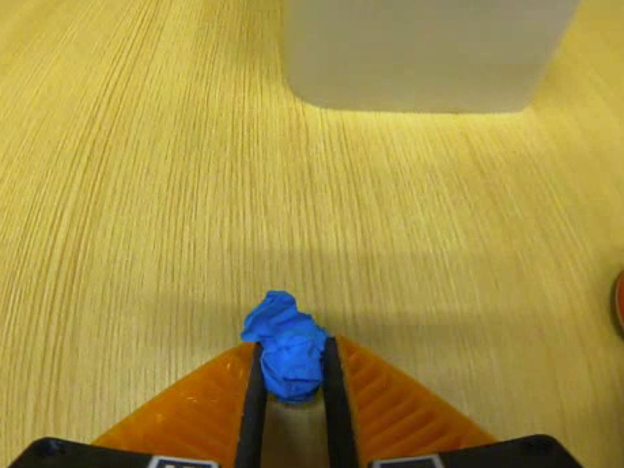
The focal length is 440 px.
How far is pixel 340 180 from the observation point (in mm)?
200

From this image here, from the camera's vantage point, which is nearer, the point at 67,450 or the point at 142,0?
the point at 67,450

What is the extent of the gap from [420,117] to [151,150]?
0.146 m

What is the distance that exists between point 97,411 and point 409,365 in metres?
0.118

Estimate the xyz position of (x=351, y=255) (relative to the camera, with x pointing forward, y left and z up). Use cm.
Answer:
(17.9, -1.6, -1.0)

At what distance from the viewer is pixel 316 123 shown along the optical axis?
0.717ft

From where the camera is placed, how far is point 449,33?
0.178 metres

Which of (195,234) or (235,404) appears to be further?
(195,234)

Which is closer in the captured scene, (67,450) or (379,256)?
(67,450)

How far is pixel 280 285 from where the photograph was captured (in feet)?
0.557

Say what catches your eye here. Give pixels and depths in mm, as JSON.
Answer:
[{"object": "blue crumpled paper", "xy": [287, 347], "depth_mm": 136}]

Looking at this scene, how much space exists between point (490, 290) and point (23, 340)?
195mm

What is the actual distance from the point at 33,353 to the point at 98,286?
0.044 metres

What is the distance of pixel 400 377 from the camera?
0.118 meters

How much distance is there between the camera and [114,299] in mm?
161

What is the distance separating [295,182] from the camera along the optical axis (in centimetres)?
19.7

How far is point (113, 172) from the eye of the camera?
0.195 meters

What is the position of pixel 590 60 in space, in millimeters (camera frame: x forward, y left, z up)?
(284, -238, 154)
